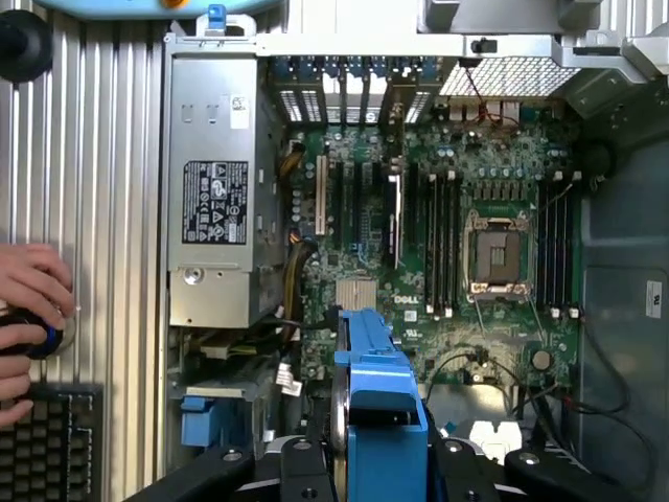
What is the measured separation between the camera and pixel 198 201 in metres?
0.318

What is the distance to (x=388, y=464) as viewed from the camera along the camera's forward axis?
0.097 meters

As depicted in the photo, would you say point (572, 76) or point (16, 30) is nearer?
point (572, 76)

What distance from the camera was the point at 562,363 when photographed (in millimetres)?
458

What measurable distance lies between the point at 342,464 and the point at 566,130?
0.481 m

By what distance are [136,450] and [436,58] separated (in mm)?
536

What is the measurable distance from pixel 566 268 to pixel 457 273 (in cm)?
12.1

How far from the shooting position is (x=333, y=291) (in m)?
0.464

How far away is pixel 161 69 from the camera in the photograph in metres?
0.456

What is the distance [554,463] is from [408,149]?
406 millimetres

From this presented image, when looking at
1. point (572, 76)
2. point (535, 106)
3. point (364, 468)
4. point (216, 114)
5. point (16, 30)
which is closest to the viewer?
point (364, 468)

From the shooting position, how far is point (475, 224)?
457 millimetres

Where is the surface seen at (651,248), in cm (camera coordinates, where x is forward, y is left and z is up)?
(34.8, -27.2, 0.6)

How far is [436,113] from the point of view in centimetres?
45.3

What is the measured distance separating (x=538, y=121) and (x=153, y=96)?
45.2 cm

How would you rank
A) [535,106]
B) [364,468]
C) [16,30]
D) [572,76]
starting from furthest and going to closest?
[16,30] → [535,106] → [572,76] → [364,468]

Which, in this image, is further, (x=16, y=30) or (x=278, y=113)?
(x=16, y=30)

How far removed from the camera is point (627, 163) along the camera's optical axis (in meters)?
0.381

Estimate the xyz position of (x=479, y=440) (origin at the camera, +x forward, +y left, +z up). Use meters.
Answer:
(0.377, -0.134, -0.171)

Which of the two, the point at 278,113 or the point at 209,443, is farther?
the point at 278,113

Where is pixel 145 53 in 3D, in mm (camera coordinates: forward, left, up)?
(490, 226, 243)

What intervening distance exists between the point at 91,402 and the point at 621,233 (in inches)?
23.32

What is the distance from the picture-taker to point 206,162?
1.043ft
